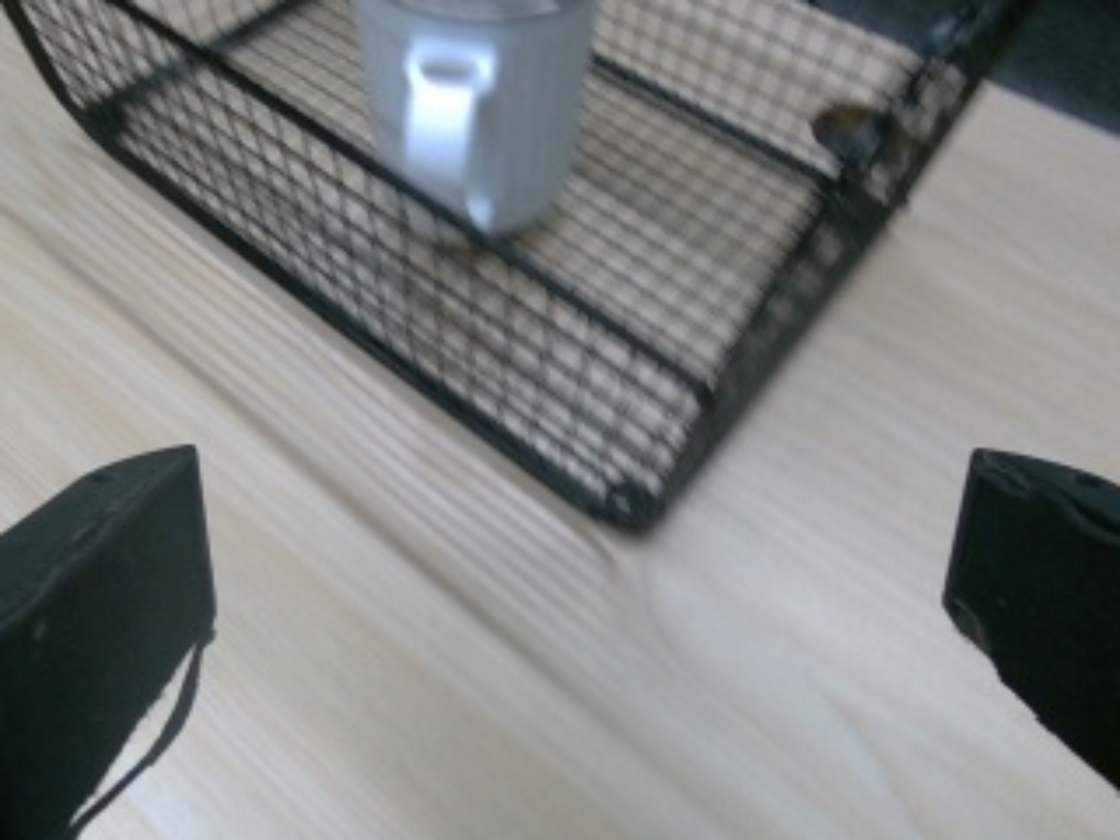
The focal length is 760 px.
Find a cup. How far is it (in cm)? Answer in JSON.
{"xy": [477, 106], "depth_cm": 24.0}
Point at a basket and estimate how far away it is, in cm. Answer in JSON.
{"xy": [750, 330], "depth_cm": 17.0}
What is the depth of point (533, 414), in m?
0.28
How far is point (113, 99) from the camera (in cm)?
35.7
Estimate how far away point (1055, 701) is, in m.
0.07
